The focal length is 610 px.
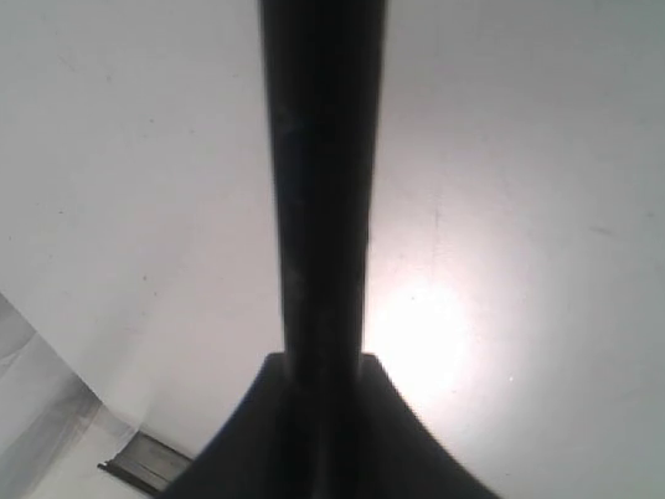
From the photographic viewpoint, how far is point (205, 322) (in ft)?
0.987

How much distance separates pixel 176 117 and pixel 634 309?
125mm

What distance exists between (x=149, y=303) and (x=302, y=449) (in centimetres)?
25.6

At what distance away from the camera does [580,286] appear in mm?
145

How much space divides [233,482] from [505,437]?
0.186 metres

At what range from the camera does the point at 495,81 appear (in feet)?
0.361

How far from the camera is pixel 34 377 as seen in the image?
0.732 meters

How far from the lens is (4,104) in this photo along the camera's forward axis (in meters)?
0.210

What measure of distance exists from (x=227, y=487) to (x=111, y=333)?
37.8 centimetres

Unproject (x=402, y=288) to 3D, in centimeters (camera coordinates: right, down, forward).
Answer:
(2.1, 1.2, 18.3)

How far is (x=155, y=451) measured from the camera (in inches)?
31.72

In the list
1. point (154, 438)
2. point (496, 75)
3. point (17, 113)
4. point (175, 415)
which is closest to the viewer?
point (496, 75)

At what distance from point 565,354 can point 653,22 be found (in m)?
0.103

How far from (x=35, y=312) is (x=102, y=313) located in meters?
0.142

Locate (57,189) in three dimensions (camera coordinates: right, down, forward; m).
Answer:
(-0.114, -0.025, 0.250)

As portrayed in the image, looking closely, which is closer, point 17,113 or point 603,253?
point 603,253

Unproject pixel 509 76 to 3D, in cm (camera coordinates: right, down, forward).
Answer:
(3.1, -3.0, 10.8)

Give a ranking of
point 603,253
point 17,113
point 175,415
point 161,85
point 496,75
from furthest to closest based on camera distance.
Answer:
1. point 175,415
2. point 17,113
3. point 161,85
4. point 603,253
5. point 496,75

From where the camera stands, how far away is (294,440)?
88 millimetres

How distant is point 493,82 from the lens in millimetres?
111

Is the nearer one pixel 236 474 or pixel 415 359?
pixel 236 474

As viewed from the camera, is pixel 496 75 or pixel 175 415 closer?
pixel 496 75

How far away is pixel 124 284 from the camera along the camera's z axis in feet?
1.033
